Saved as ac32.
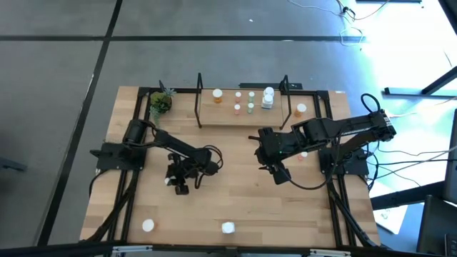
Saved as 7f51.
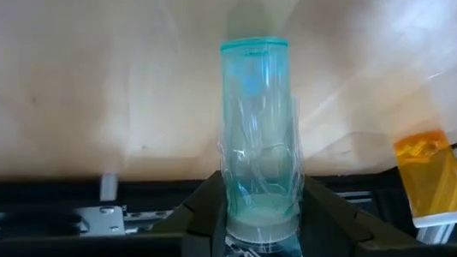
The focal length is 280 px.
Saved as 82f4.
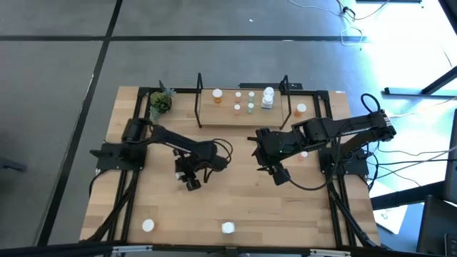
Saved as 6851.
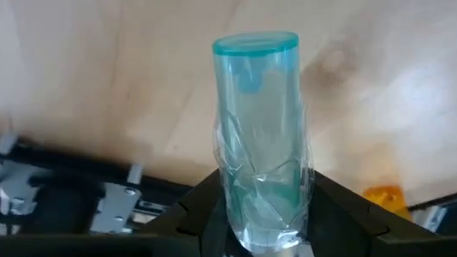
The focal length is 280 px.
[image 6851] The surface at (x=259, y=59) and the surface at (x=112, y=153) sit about 0.214 meters from each other.
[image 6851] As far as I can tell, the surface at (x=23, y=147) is 0.241 meters from the camera.
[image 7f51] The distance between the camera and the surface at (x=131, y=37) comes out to 0.089 meters.
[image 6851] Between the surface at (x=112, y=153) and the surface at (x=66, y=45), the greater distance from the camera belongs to the surface at (x=112, y=153).
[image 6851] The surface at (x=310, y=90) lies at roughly 0.160 meters from the camera.
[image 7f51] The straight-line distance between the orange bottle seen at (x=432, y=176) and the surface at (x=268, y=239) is 0.180 meters.
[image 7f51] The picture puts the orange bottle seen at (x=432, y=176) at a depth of 0.195 meters.
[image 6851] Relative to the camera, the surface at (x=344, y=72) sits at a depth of 0.147 meters.
